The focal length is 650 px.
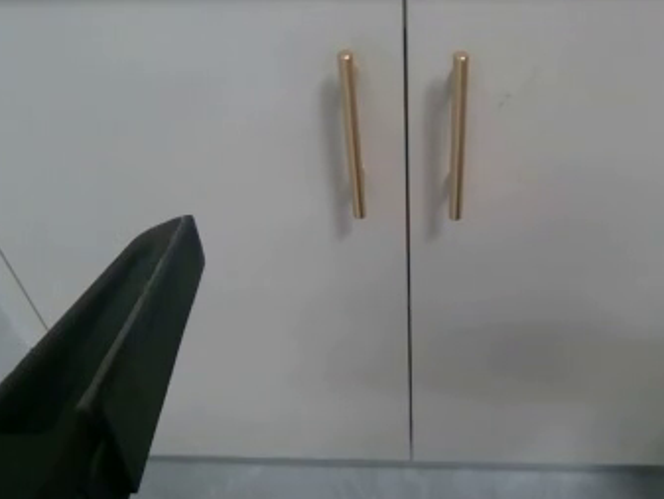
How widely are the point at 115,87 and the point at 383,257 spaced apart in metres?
0.253

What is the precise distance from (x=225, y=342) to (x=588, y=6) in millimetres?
460

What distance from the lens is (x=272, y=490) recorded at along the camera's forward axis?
919 mm

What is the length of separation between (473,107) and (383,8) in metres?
0.098

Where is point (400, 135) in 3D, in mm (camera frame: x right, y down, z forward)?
(53, -87, 488)

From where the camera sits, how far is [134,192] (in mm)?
551

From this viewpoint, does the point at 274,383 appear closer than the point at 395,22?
No

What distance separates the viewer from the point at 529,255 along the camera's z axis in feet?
1.845

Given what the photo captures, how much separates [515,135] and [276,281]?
0.257m

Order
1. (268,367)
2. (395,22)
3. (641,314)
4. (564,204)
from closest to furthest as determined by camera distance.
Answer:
(395,22) < (564,204) < (641,314) < (268,367)

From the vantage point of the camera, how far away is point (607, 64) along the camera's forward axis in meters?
0.434

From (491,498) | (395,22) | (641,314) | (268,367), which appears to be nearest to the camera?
(395,22)

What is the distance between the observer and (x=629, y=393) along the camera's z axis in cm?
69.0

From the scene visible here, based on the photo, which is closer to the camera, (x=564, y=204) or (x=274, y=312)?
(x=564, y=204)

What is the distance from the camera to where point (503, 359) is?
2.177 ft

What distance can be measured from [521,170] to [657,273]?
0.591 feet

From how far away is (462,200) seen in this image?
0.516m

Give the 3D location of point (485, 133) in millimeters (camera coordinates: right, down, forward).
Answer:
(116, -88, 480)

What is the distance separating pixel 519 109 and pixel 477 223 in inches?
4.44

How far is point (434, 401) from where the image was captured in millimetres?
724

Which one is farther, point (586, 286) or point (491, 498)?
point (491, 498)

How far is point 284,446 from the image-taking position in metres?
0.808

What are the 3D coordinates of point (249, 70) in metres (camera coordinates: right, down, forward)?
(-0.057, -0.126, 0.464)
